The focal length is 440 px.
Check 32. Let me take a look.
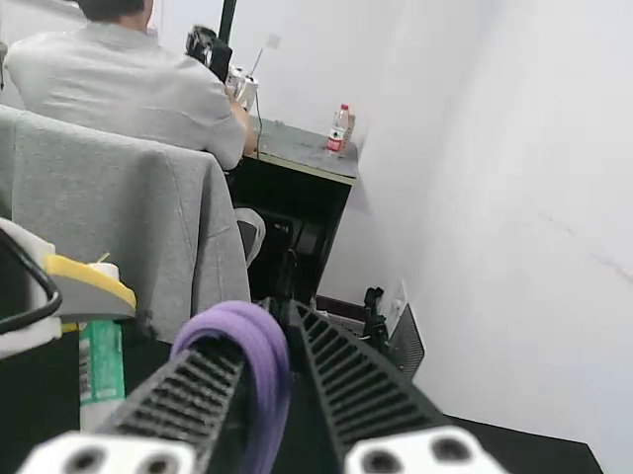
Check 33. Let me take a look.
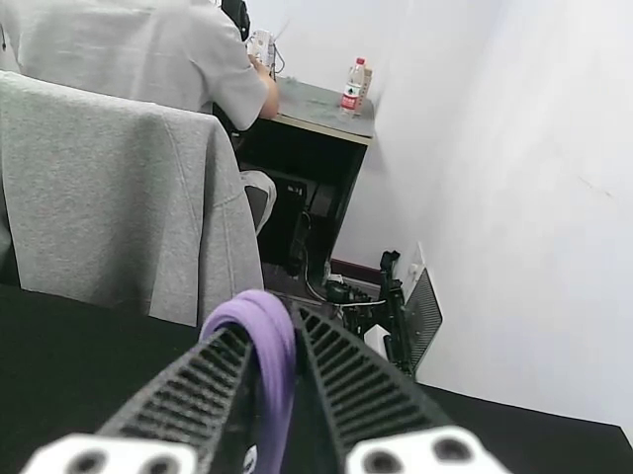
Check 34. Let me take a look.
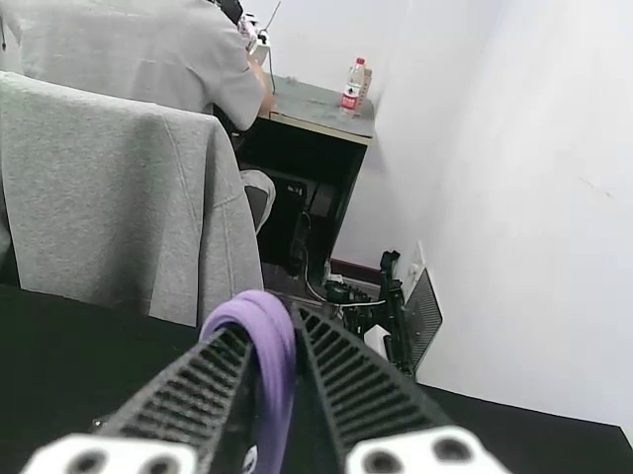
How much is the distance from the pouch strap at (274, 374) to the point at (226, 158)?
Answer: They're about 1.9 feet apart.
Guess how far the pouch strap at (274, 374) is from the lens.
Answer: It's roughly 0.4 feet from the lens.
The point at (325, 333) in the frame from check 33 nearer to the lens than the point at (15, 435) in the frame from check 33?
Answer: yes
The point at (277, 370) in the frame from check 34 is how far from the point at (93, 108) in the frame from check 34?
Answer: I'd say 1.9 feet.
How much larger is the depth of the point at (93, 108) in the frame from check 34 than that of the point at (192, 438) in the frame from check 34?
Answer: Around 1.6 feet, I think.
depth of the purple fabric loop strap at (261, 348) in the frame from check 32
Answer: I'd estimate 0.4 feet.
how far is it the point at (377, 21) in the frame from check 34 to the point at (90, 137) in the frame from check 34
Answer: Looks like 5.0 feet.
